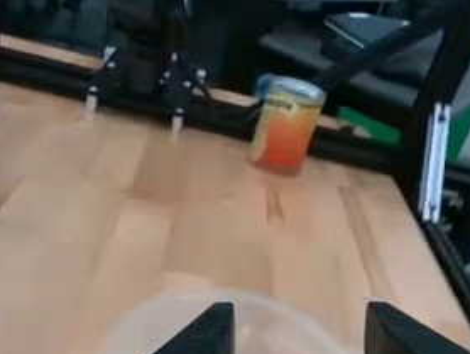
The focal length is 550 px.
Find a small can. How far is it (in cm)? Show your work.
Pixel: (293, 100)
Endpoints: (270, 170), (301, 80)
Apparent size = sqrt((301 - 270)^2 + (170 - 80)^2) = 95 px
Real size ≈ 10.8 cm
Depth = focal length * real size / apparent size = 550 * 10.8 / 95 = 62.5 cm
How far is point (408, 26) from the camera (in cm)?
65.9
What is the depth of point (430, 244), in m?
0.618
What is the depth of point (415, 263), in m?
0.562
